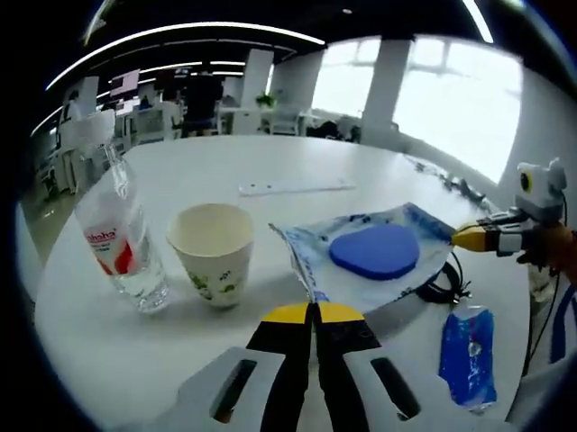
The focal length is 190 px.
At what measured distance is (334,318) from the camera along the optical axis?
0.285ft

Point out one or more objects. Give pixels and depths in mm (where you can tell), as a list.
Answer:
- white strip [293,187]: 401 mm
- white table [180,359]: 102 mm
- clear plastic bag [338,290]
- paper cup [211,254]
- blue tissue pack [469,355]
- water bottle [117,238]

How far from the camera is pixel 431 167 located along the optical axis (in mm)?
1140

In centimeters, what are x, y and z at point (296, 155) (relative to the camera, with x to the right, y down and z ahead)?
(-3.9, -22.2, 61.6)

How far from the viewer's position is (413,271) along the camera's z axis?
0.167 m

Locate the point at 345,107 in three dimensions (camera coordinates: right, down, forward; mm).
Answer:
(714, -2137, 3089)

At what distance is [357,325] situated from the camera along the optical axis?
79 millimetres

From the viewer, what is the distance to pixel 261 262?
0.717 feet

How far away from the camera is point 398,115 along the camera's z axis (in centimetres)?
225.1

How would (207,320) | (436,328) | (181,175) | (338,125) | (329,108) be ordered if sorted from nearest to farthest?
1. (207,320)
2. (436,328)
3. (181,175)
4. (338,125)
5. (329,108)

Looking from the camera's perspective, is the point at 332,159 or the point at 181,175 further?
the point at 332,159

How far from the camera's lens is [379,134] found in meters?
1.326

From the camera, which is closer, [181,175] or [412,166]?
[181,175]

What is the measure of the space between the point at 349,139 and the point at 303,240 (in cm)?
267.6

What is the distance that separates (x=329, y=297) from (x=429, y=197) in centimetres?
61.4

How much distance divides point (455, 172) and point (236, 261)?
8.155 ft

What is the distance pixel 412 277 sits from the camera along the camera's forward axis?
159mm

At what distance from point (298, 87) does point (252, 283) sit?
5306 millimetres
